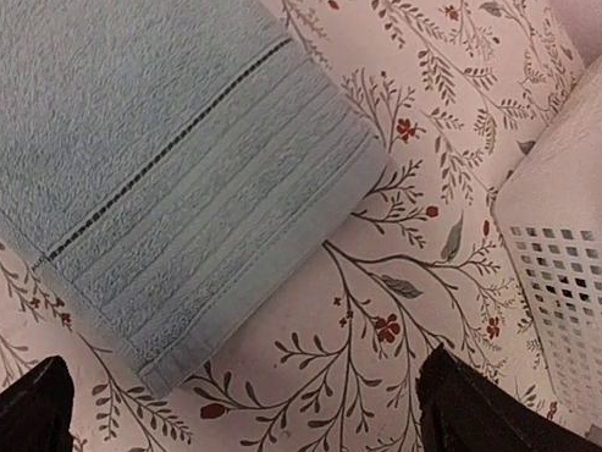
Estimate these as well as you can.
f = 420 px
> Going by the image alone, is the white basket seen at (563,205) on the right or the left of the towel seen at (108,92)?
right
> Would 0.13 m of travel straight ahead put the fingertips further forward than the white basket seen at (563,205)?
yes
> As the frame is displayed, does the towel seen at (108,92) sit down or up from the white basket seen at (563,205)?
up
